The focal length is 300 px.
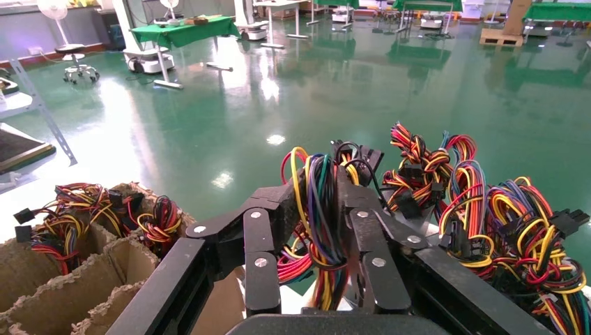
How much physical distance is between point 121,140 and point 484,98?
3.651 metres

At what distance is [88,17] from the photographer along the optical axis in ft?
16.299

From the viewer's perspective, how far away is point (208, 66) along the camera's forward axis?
4.377 metres

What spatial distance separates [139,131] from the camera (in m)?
2.751

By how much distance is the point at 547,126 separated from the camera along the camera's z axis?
2.754m

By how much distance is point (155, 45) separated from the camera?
162.41 inches

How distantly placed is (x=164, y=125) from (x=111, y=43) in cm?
360.2

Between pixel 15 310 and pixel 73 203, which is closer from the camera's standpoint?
pixel 15 310

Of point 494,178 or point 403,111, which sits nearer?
point 494,178

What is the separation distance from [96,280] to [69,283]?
35mm

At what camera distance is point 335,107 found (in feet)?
10.310

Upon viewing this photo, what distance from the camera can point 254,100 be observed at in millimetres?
3298

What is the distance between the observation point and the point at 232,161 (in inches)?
91.17

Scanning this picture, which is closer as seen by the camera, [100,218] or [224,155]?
[100,218]

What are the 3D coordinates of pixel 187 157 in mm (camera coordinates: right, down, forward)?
(-868, -106, 2379)

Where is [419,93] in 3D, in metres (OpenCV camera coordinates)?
(1.376, -0.876, 3.418)

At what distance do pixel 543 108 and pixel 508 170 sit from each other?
4.378 feet
